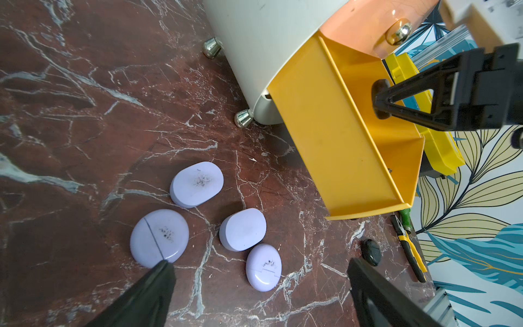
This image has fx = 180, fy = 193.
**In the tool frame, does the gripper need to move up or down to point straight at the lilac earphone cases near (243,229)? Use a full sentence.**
For pointing at the lilac earphone cases near (243,229), the required vertical shift in the end effector's frame is down.

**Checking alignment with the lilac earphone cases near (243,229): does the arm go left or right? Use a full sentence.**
The side of the gripper that the lilac earphone cases near (243,229) is on is the left.

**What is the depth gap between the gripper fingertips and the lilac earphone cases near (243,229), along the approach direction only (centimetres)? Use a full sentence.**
In the gripper's forward direction, the gap from the tips to the lilac earphone cases near (243,229) measures 9.7 cm.

